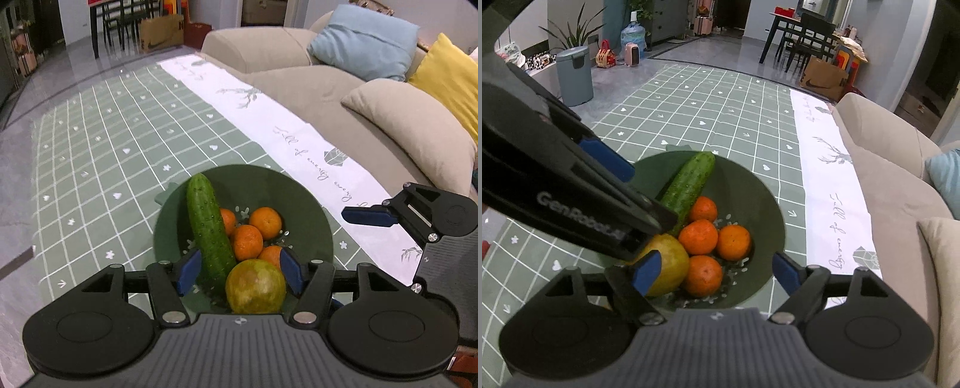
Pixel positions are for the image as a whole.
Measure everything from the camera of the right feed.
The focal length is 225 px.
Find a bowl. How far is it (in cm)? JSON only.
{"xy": [763, 203], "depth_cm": 25.7}
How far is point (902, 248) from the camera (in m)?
0.32
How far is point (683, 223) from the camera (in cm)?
25.4
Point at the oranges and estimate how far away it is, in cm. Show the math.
Position in the image: (699, 237)
Endpoints: (690, 223), (710, 252)
Span in the image = √((710 − 690)² + (252 − 223)²) = 35 px
Real span ≈ 3.9 cm
Depth = focal length × real span ÷ span in the image = 225 × 3.9 ÷ 35 = 25.1 cm
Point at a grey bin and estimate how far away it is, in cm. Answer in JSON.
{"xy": [575, 74], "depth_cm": 105.0}
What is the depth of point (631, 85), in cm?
147.3
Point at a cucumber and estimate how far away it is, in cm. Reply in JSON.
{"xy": [688, 185], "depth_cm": 24.8}
